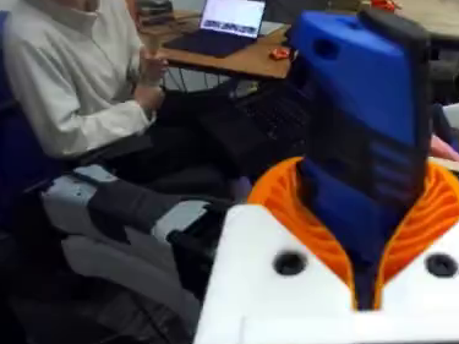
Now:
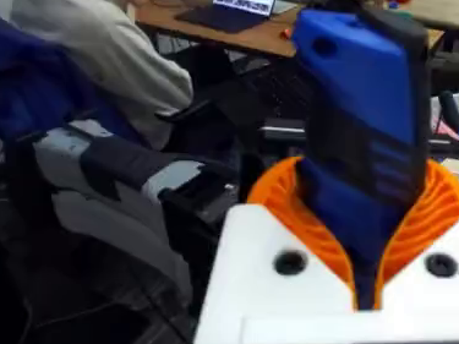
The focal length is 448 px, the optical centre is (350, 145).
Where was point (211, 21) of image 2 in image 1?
[200, 47]
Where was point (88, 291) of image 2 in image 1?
[93, 325]
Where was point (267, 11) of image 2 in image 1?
[254, 33]
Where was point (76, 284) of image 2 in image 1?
[80, 318]
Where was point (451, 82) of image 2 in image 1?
[439, 90]
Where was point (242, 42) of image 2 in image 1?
[233, 66]
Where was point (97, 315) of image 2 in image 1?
out of view
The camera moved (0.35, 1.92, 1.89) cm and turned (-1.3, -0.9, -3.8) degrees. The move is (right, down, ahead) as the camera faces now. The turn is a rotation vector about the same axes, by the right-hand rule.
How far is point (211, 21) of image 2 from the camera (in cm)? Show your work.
Match in image 1: (200, 47)
Lens distortion: small
Corrected for the turn = (200, 47) rotated by (1.3, 0.9, 3.8) degrees = (214, 27)
Parallax in y = 27 - 21 = 6 px, too small to triangulate
Depth by eye ≈ 175.4 cm
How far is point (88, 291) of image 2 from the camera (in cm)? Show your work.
Match in image 1: (93, 325)
Lens distortion: small
Corrected for the turn = (93, 325) rotated by (1.3, 0.9, 3.8) degrees = (94, 295)
Parallax in x = 94 - 88 = 6 px, too small to triangulate
Depth by eye ≈ 149.6 cm
